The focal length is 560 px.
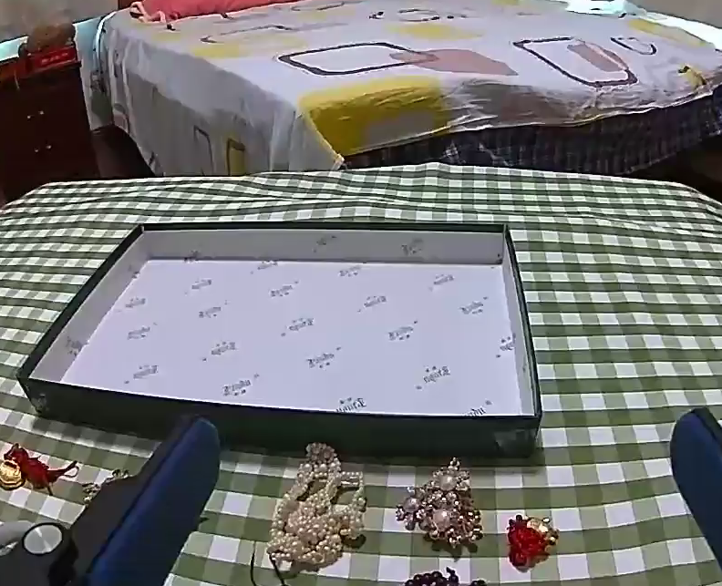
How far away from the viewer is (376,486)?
0.287 meters

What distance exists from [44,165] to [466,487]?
2.291 metres

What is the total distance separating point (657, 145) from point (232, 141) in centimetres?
91.4

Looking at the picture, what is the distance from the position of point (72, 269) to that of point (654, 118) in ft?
3.662

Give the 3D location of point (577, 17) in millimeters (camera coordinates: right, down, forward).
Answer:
(627, -825, 1429)

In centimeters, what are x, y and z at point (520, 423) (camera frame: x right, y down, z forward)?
(8.0, 6.8, 27.4)

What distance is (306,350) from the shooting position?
38.2cm

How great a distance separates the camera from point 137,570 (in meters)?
0.074

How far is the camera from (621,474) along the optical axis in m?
0.273

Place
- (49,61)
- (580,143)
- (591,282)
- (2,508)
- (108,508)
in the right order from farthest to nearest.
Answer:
(49,61), (580,143), (591,282), (2,508), (108,508)

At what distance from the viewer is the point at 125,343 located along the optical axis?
399 millimetres

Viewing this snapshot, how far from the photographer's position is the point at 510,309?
0.389m

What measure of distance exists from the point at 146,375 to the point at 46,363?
0.253 ft

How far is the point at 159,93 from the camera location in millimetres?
1240

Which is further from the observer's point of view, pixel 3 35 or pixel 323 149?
pixel 3 35

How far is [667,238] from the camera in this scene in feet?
1.554

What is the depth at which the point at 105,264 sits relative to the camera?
17.00 inches

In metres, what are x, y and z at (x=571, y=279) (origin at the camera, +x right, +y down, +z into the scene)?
(0.171, -0.010, 0.433)

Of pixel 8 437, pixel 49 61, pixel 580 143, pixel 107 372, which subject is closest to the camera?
pixel 8 437

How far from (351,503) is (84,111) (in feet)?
7.336

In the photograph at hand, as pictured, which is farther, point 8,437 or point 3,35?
point 3,35

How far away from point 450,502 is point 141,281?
1.098 ft

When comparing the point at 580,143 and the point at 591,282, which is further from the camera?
the point at 580,143
